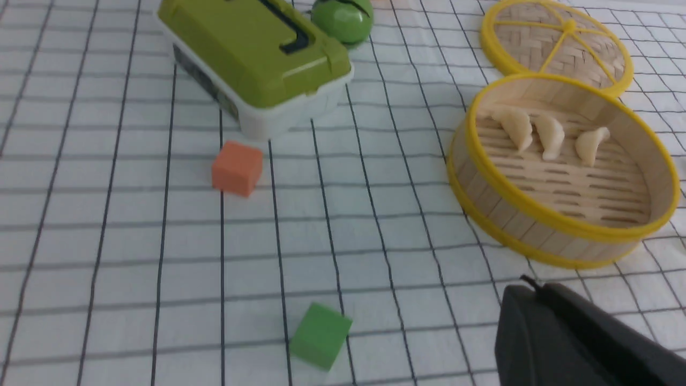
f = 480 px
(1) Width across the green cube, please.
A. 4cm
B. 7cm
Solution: A. 4cm
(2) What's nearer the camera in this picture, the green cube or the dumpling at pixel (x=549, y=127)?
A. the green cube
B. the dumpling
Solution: A. the green cube
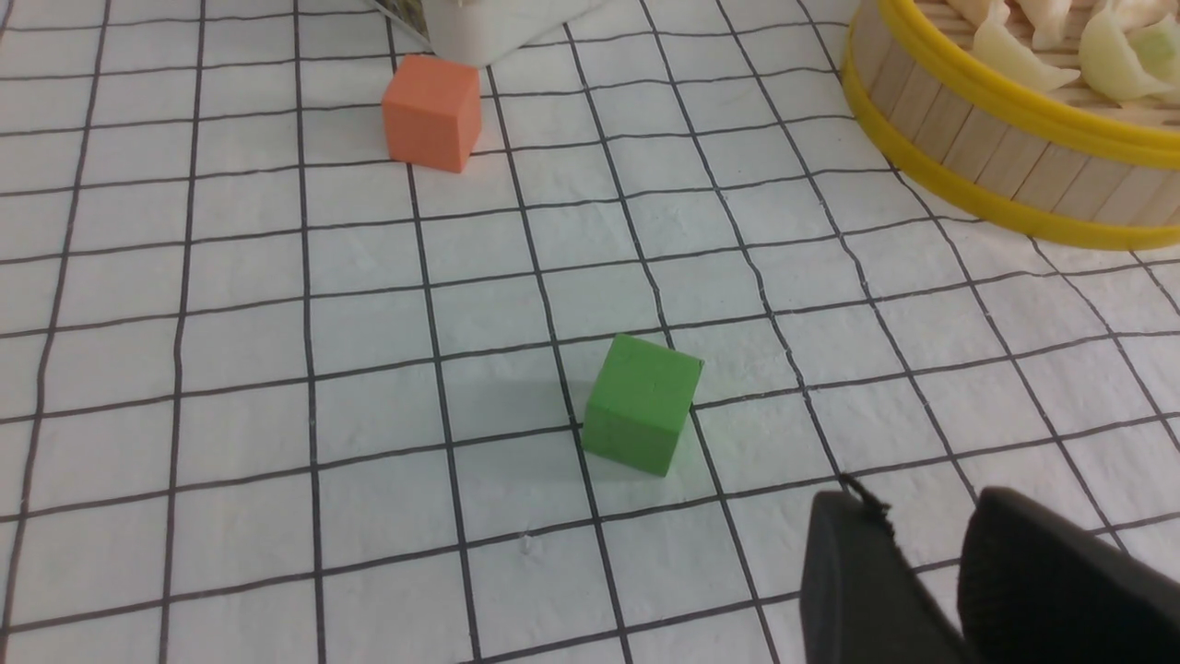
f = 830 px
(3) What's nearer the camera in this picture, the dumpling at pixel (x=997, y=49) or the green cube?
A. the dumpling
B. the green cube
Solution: B. the green cube
